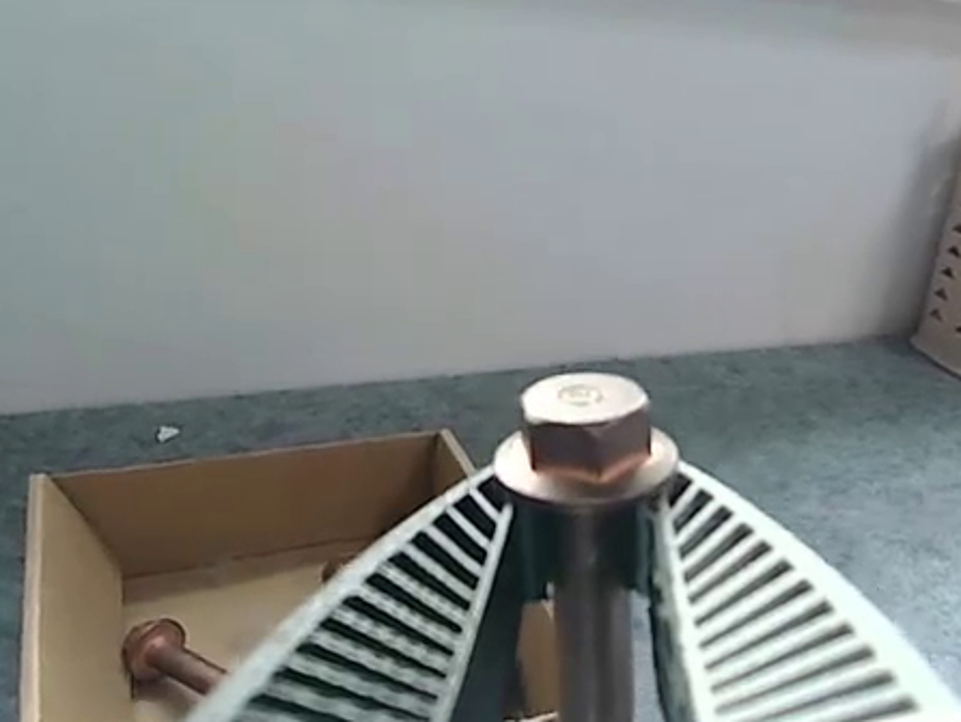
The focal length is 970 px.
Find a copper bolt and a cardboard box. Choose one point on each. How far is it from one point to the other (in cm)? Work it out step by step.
Copper bolt: at (156, 651), depth: about 31.8 cm
Cardboard box: at (210, 544), depth: about 37.4 cm
Difference across the image: about 2.3 cm
Depth difference = 37.4 - 31.8 = 5.6 cm
Straight-line distance = sqrt(difference across the image^2 + depth difference^2) = sqrt(2.3^2 + 5.6^2) = 6.1 cm
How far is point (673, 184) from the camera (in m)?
0.565
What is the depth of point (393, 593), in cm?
10.2
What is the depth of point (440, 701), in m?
0.088
